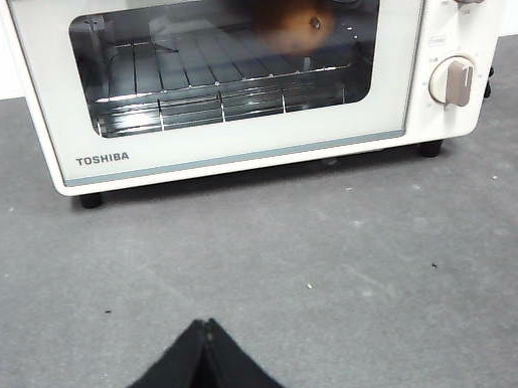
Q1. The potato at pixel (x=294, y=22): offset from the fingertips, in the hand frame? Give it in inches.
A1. right by 2.6 inches, up by 4.1 inches, forward by 10.4 inches

